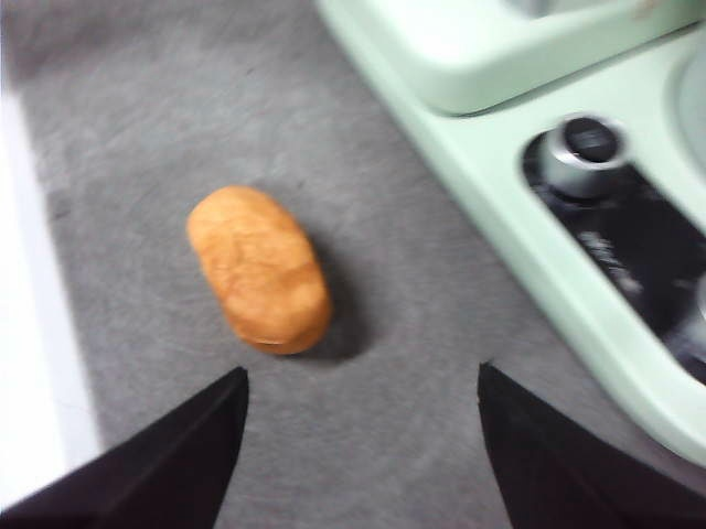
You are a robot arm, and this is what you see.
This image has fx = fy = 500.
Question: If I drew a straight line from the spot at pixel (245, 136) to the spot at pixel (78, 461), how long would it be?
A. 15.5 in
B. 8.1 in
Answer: B

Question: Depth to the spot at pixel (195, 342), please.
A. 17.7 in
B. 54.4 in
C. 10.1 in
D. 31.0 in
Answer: C

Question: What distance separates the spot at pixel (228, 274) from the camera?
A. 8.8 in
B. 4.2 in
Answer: A

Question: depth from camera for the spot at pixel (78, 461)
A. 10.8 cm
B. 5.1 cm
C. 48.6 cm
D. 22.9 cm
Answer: D

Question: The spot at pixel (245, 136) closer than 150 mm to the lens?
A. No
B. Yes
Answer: A

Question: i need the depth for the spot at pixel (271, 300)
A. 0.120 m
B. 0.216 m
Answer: B

